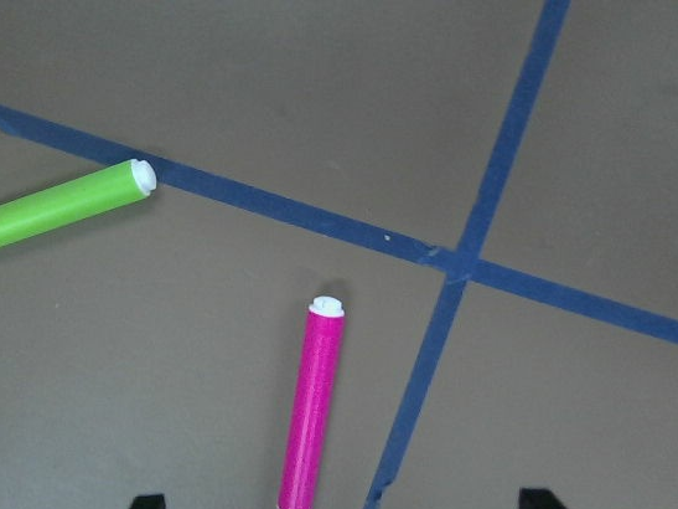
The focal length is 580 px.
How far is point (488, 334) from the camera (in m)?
0.252
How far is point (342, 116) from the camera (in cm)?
23.4
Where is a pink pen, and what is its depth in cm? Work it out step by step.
Pixel: (325, 317)
Edges: (288, 439), (321, 445)
Span in pixels = √((321 − 288)² + (445 − 439)²) = 34 px
True span ≈ 1.5 cm
Distance = focal length × true span / span in pixels = 580 × 1.5 / 34 = 25.6 cm
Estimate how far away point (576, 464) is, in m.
0.264
